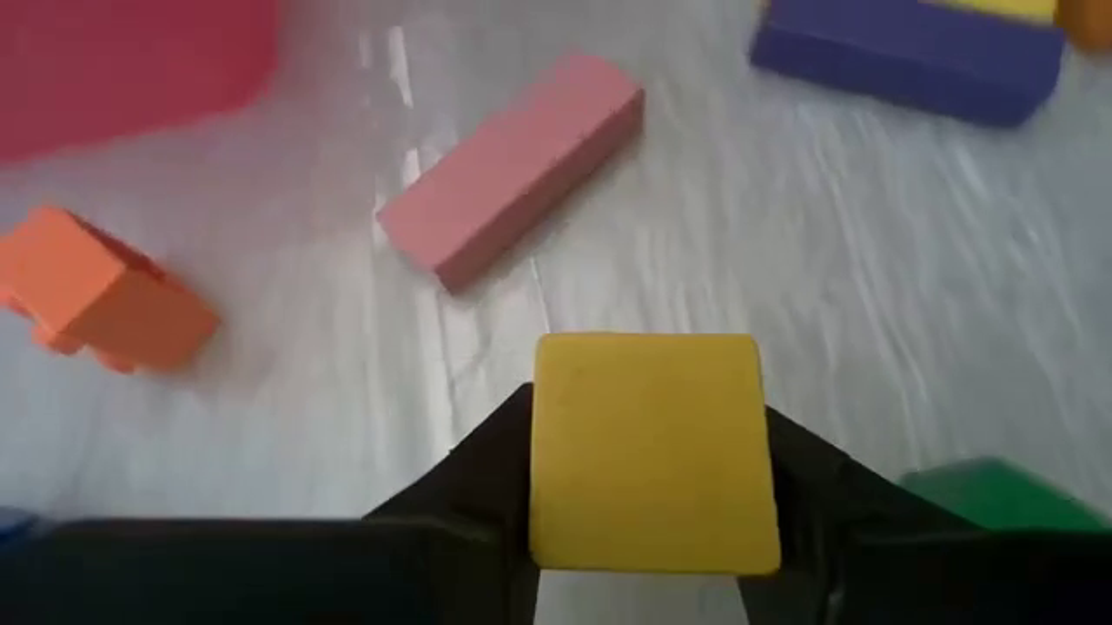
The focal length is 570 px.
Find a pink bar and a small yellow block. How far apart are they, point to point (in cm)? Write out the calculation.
Pink bar: at (513, 165), depth ≈ 14.3 cm
Small yellow block: at (647, 455), depth ≈ 6.6 cm
Offset in the image plane ≈ 5.9 cm
Depth offset = 14.3 − 6.6 = 7.7 cm
Straight-line distance = √(offset in the image plane² + depth offset²) = √(5.9² + 7.7²) = 9.7 cm
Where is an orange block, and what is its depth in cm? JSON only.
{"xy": [105, 297], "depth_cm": 12.1}
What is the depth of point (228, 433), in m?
0.139
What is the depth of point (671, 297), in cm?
14.4
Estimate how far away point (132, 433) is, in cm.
14.1
